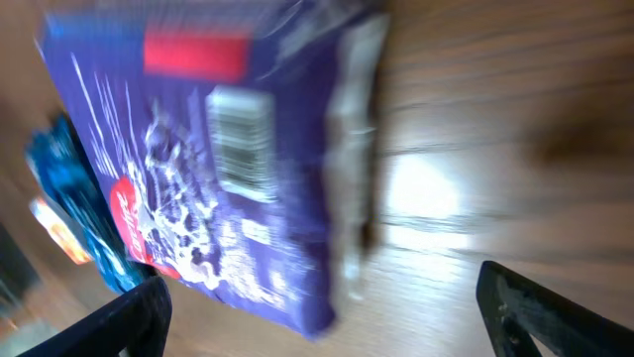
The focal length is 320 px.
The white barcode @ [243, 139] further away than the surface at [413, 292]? No.
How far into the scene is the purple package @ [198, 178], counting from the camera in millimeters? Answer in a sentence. The picture puts the purple package @ [198, 178] at a depth of 114 millimeters.
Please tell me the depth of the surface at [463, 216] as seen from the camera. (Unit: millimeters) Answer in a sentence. The camera sees the surface at [463, 216] at a depth of 131 millimeters.
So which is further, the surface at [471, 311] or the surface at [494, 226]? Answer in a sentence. From the camera's viewpoint, the farther of the surface at [471, 311] and the surface at [494, 226] is the surface at [471, 311].
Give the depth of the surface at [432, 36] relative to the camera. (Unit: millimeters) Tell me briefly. The scene depth at the surface at [432, 36] is 107 millimeters.
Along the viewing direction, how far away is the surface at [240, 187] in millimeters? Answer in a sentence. The surface at [240, 187] lies at roughly 108 millimeters from the camera.
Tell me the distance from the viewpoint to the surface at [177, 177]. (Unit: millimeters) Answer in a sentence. Relative to the camera, the surface at [177, 177] sits at a depth of 119 millimeters.
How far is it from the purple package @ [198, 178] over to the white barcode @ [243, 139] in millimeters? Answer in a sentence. Measured in 3D, the distance from the purple package @ [198, 178] to the white barcode @ [243, 139] is 29 millimeters.
